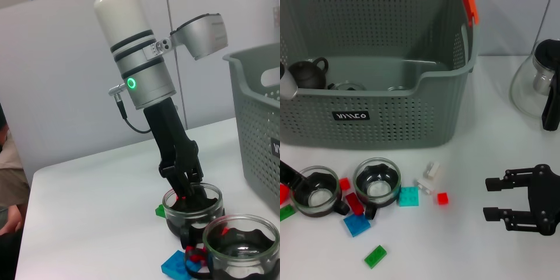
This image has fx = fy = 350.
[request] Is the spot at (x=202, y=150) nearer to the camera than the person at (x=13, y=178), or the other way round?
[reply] spot at (x=202, y=150)
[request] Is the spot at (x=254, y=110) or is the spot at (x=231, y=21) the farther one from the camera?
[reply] spot at (x=231, y=21)
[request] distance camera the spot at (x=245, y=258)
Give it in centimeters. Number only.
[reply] 33.9
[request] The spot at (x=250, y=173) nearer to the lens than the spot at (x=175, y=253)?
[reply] no
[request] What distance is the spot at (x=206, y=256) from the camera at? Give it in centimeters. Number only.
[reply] 37.1
